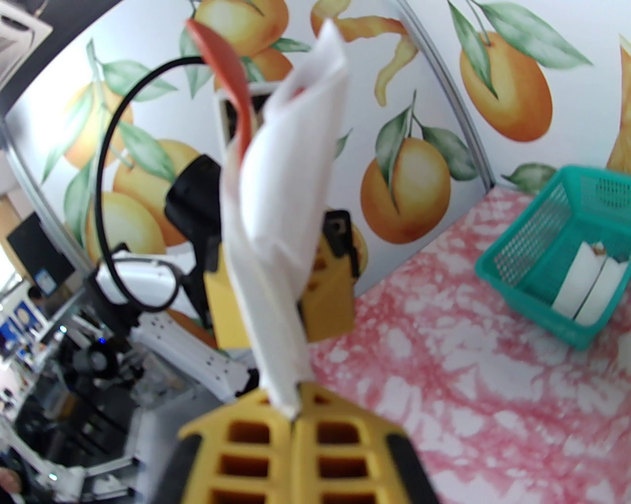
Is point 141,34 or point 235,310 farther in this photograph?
point 141,34

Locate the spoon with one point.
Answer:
(225, 64)

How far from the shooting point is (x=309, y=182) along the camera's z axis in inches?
3.81

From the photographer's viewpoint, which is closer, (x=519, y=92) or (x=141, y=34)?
(x=519, y=92)

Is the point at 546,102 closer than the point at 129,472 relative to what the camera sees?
Yes

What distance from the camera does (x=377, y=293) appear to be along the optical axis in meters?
0.737

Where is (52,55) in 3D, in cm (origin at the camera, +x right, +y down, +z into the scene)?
(-254.4, -189.7, 220.0)

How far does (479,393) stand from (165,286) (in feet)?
1.478

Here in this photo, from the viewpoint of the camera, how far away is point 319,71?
0.324 feet

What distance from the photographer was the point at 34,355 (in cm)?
284.3

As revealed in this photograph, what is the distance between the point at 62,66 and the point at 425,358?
1003 millimetres

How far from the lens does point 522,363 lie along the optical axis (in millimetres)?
366

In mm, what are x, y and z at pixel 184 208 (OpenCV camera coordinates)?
(-89, -23, 252)

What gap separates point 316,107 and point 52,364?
426.5 cm

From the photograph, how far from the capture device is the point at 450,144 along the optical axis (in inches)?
31.22

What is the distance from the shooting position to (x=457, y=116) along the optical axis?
0.760 meters

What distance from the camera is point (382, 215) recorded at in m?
0.812

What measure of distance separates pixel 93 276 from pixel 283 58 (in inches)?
23.04
